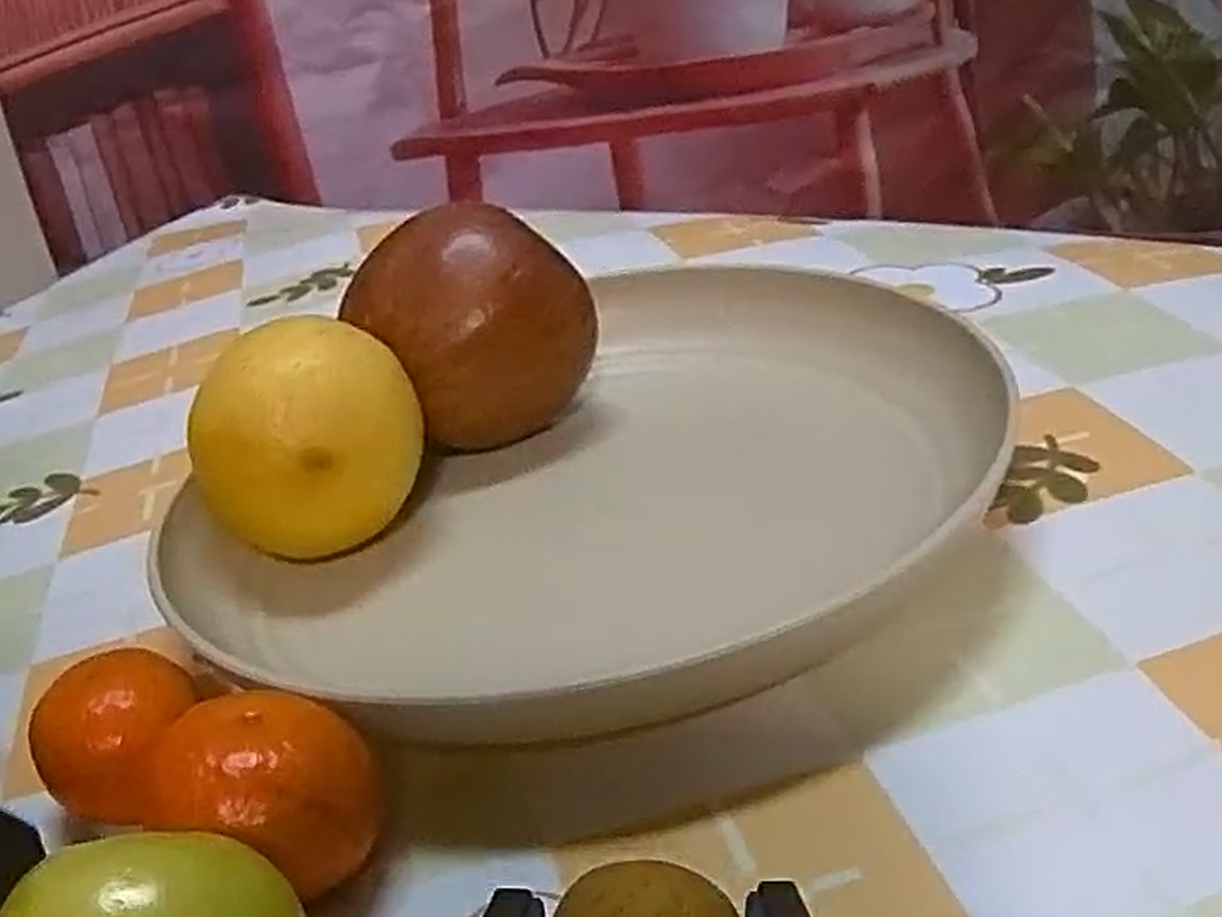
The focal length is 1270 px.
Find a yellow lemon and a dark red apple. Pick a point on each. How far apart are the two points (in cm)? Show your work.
Yellow lemon: pixel (302, 438), depth ≈ 26.7 cm
Dark red apple: pixel (472, 347), depth ≈ 29.4 cm
Difference across the image ≈ 4.2 cm
Depth difference = 29.4 - 26.7 = 2.7 cm
Straight-line distance = sqrt(difference across the image^2 + depth difference^2) = sqrt(4.2^2 + 2.7^2) = 5.0 cm
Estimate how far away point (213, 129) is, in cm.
82.6
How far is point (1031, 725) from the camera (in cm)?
21.3
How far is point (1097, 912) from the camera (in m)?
0.176
